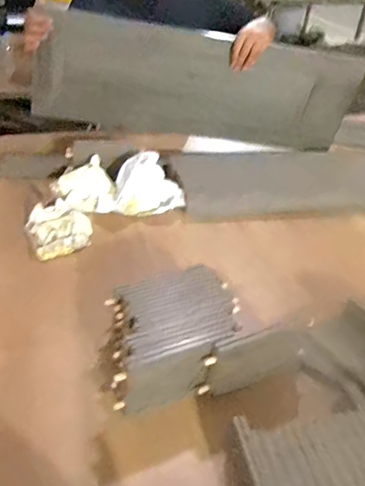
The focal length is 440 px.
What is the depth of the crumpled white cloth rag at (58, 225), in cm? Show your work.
Opposite edges: (27, 237), (89, 217)
Physical size ≈ 13.2 cm
Size in the image = √((89 − 27)² + (237 − 217)²) = 65 px
Distance = focal length × physical size / size in the image = 440 × 13.2 / 65 = 89.4 cm
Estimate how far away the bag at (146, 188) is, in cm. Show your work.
Opposite edges: (115, 195), (184, 195)
Physical size ≈ 15.4 cm
Size in the image = 184 − 115 = 69 px
Distance = focal length × physical size / size in the image = 440 × 15.4 / 69 = 98.2 cm
